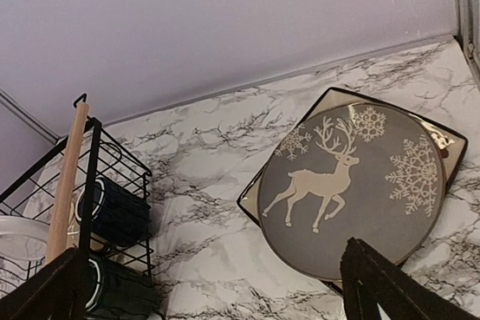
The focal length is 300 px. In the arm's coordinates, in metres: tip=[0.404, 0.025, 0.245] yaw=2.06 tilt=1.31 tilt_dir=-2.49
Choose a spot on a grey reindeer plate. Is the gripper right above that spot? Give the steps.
Grey reindeer plate: pixel (358, 172)
Spot straight below the gripper: (336, 315)
Gap right in the picture: about 0.062 m
Gap up in the picture: about 0.142 m
Picture right, in the arm's axes = (cos(yaw), sin(yaw)) = (cos(2.06), sin(2.06)) = (-0.470, 0.883)
Picture up, in the arm's axes = (-sin(yaw), cos(yaw)) = (-0.883, -0.470)
Move = gap right * picture right + gap up * picture up = 0.062 * (-0.470, 0.883) + 0.142 * (-0.883, -0.470) = (-0.155, -0.012) m
Target = tip + move = (0.404, 0.025) + (-0.155, -0.012) = (0.249, 0.013) m
Distance to move = sqrt((-0.155)^2 + (-0.012)^2) = 0.155 m
Lined up (within 0.02 m)? 0.155 >= 0.02, so no
